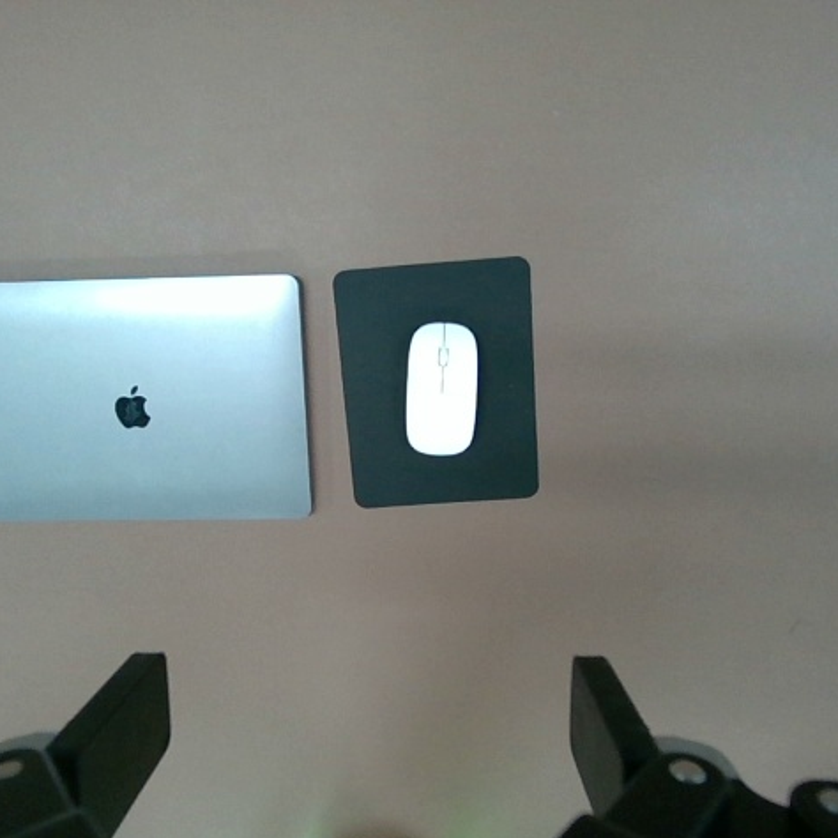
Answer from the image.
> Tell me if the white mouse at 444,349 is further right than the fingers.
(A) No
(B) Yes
(B)
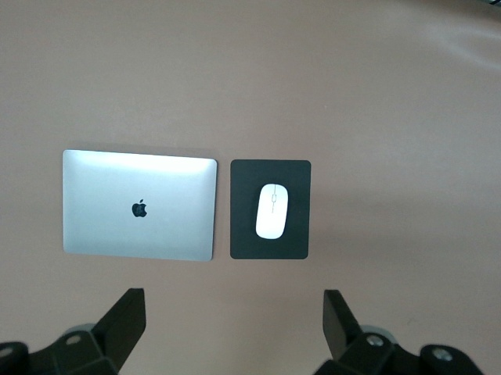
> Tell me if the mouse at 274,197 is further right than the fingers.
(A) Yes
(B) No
(A)
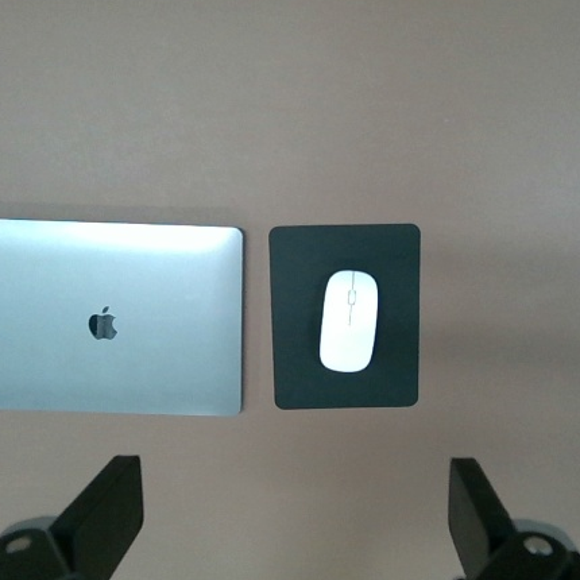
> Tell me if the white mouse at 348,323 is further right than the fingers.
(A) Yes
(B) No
(A)
